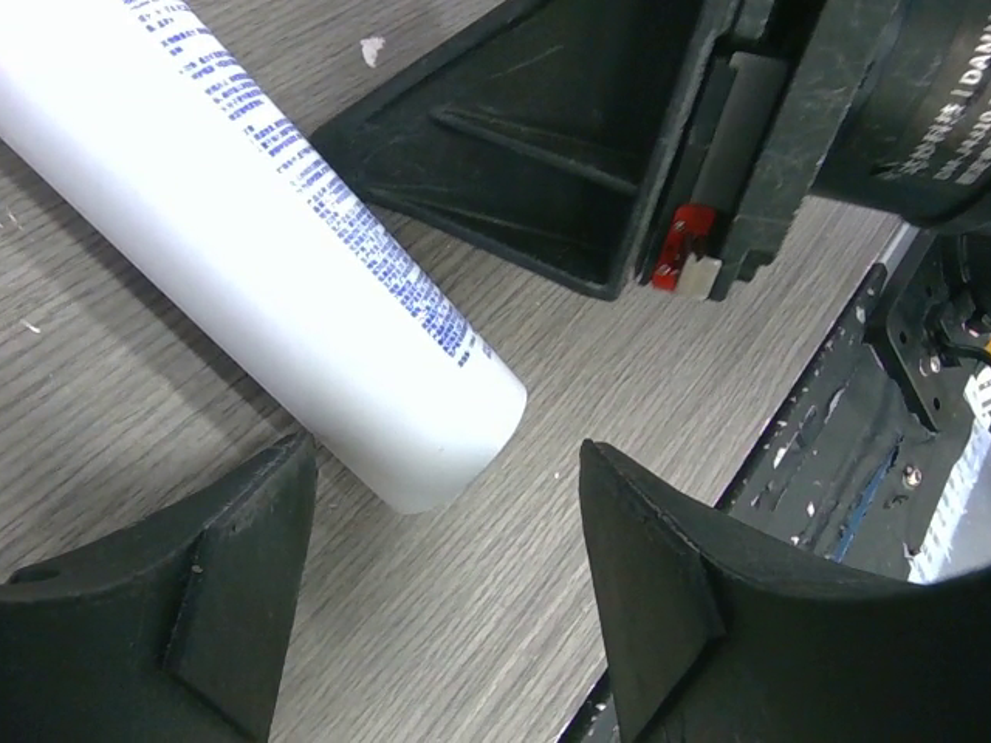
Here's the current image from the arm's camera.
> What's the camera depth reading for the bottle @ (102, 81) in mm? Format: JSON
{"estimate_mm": 112}
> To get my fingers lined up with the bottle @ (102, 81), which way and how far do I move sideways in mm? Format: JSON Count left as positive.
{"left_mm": 57}
